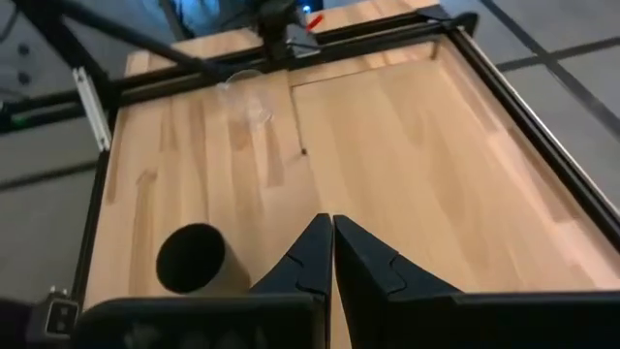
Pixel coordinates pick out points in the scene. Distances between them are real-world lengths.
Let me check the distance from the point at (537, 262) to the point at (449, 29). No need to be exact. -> ~567 mm
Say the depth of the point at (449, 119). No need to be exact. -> ~375 mm
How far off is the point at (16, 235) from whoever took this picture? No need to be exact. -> ~1515 mm
